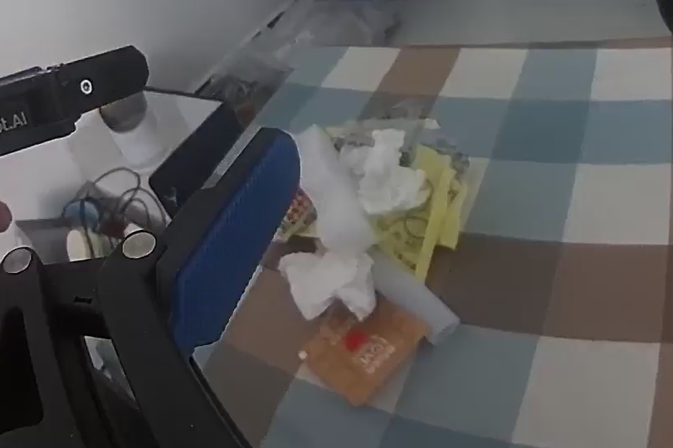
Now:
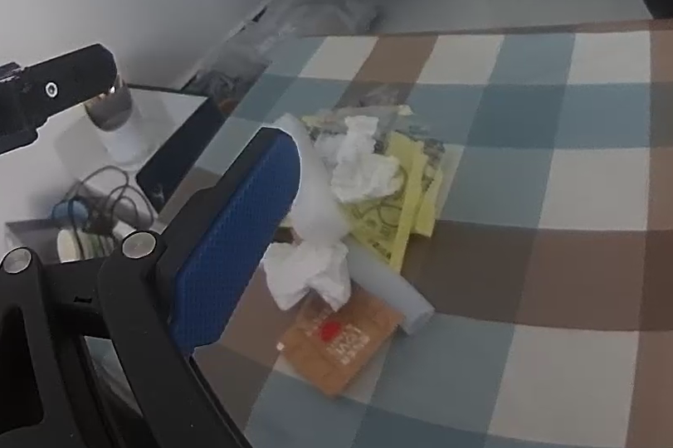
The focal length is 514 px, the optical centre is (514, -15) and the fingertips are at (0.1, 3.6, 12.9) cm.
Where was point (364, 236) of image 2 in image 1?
[389, 248]
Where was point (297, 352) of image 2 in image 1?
[322, 361]
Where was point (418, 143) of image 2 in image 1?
[445, 157]
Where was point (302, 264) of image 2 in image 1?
[327, 274]
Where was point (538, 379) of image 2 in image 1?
[563, 389]
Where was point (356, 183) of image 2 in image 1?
[384, 196]
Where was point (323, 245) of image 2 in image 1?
[348, 256]
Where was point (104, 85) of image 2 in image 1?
[136, 85]
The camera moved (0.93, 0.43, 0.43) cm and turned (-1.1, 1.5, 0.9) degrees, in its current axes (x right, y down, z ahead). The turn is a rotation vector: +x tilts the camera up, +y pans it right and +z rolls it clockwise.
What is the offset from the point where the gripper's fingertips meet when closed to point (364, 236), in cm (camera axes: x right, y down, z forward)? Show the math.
In image 1: (389, 248)
Lens distortion: too large to triangulate
Estimated depth ≈ 26.6 cm
Right of the camera ≈ -8.8 cm
Down from the camera ≈ 14.7 cm
Offset = (right, down, depth) − fingertips = (-8.8, 14.7, 26.6) − (0.1, 3.6, 12.9) = (-8.9, 11.1, 13.7) cm
Between the fingers? no
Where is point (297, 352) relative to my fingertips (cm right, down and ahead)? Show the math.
In image 1: (322, 361)
Lens distortion: too large to triangulate
Estimated depth ≈ 20.5 cm
Right of the camera ≈ -11.7 cm
Down from the camera ≈ 19.8 cm
Offset = (right, down, depth) − fingertips = (-11.7, 19.8, 20.5) − (0.1, 3.6, 12.9) = (-11.8, 16.2, 7.6) cm
Between the fingers? no
